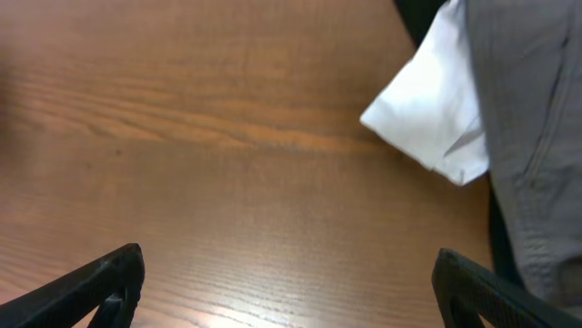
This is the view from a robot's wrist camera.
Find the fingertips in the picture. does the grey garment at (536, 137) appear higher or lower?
Higher.

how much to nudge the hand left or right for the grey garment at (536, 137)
18.1 centimetres to the right.

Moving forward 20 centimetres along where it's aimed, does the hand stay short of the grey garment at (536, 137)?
No.

